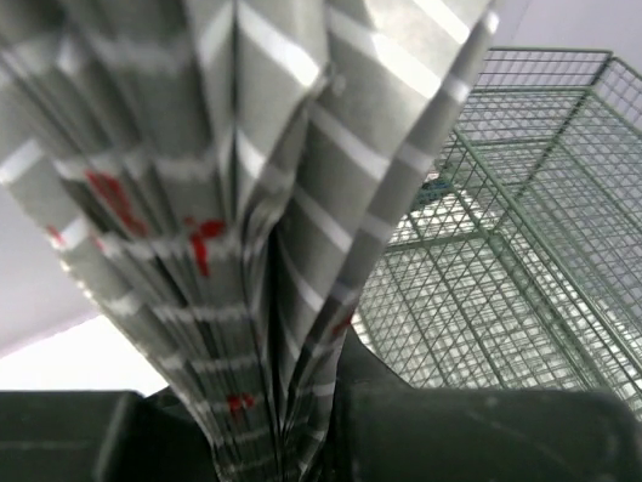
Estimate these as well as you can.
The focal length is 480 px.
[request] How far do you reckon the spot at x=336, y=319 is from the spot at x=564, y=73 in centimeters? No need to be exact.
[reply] 51
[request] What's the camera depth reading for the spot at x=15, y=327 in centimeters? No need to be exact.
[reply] 40
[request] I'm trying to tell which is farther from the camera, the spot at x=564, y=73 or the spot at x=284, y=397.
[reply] spot at x=564, y=73
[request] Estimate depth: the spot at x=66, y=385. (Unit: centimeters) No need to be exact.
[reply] 40
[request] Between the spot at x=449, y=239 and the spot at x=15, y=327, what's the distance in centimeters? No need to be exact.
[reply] 47
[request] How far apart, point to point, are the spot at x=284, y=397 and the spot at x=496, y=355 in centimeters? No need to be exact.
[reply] 47
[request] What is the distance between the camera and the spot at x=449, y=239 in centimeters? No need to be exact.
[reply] 59
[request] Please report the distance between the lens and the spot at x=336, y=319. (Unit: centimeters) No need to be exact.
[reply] 6
